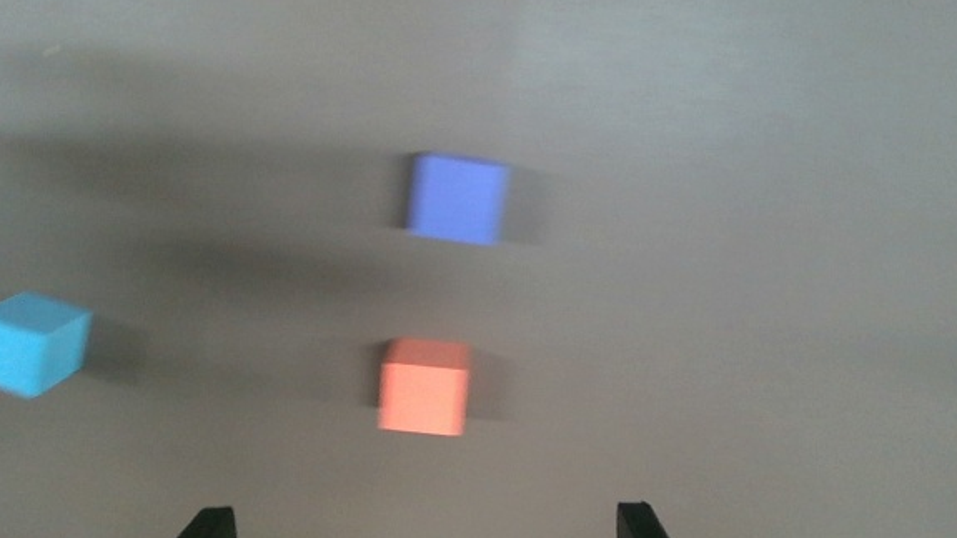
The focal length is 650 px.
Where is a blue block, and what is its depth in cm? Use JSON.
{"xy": [27, 340], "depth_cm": 53.6}
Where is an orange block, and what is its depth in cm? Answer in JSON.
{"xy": [423, 370], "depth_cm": 52.2}
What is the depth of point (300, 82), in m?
0.52
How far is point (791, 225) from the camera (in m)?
0.54
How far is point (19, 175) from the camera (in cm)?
54.8
